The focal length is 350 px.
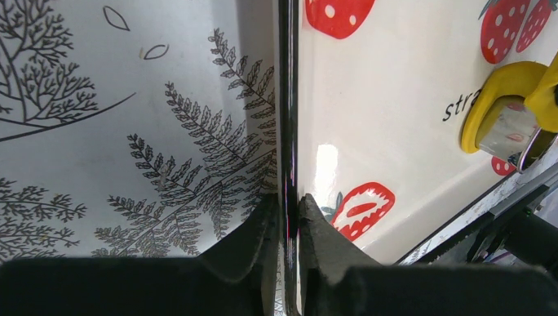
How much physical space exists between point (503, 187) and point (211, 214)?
1.188 ft

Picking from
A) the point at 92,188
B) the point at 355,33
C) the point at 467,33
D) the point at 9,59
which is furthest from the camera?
the point at 467,33

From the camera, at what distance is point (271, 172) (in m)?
0.14

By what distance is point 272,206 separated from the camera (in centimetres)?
12.5

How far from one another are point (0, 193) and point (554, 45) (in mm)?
326

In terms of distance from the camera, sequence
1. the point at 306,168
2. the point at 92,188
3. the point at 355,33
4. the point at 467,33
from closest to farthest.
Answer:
the point at 92,188, the point at 355,33, the point at 306,168, the point at 467,33

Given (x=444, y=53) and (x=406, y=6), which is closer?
(x=406, y=6)

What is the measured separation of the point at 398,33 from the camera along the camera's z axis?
0.454 feet

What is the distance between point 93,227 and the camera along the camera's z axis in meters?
0.11

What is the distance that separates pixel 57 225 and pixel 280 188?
7.3 cm

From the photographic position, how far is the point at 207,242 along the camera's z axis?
141 mm

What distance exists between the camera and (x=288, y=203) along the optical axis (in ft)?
0.45

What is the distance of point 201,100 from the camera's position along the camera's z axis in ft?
0.35

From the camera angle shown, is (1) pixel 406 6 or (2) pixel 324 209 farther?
(2) pixel 324 209

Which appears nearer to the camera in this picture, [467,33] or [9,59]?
[9,59]

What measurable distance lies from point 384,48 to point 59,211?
0.410 ft

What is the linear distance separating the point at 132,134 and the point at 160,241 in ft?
0.15

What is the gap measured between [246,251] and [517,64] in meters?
0.21

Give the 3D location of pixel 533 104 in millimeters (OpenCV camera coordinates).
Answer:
(131, -28, 174)

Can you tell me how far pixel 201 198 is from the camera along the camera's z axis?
0.13 m

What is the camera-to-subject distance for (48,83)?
0.08m

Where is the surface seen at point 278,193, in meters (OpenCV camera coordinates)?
(0.000, 0.014, 0.141)

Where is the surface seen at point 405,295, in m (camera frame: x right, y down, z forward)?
(0.012, 0.013, 0.032)
